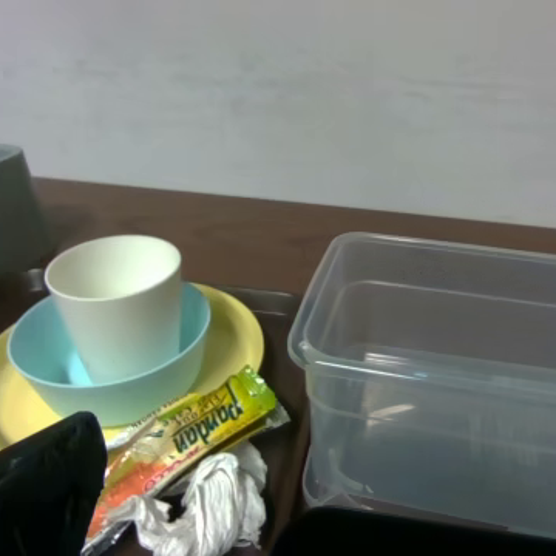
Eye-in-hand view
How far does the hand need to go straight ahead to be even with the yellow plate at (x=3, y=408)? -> Roughly 17.0 centimetres ahead of the tips.
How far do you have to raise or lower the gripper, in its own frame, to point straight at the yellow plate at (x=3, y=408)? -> It's 12.9 centimetres down.
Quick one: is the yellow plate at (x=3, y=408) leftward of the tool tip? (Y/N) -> Y.
